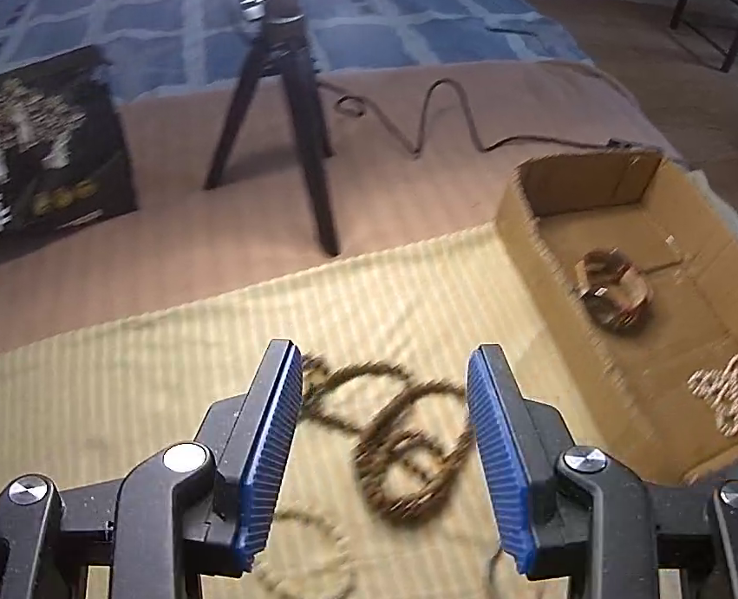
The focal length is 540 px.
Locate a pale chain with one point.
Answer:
(721, 389)

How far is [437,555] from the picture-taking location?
27.4cm

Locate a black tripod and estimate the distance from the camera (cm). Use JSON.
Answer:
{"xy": [305, 119], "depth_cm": 34.7}

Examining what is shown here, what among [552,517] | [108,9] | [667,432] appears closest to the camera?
[552,517]

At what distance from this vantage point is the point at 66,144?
0.339 m

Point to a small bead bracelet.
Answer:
[310, 578]

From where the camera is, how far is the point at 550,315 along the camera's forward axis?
35.1 centimetres

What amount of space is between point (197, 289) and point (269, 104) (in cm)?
23.6

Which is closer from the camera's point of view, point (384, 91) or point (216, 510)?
point (216, 510)

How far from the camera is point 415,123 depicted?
1.663 feet

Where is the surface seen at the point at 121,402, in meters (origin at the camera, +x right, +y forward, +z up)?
(-0.156, 0.311, -0.070)

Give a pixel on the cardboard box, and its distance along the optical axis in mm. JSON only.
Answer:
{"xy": [630, 183], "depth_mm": 426}

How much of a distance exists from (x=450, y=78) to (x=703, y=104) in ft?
3.787

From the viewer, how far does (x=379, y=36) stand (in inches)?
25.19

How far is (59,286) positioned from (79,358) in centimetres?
7.1

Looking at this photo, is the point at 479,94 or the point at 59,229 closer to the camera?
the point at 59,229

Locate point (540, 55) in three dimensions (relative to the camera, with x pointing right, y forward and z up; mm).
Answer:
(237, 649, 329)

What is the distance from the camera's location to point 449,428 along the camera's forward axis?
32.1 cm

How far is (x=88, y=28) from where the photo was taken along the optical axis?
623 millimetres

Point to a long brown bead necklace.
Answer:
[397,445]

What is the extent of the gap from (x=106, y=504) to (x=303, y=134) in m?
0.314

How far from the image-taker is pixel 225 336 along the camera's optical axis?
1.136 feet
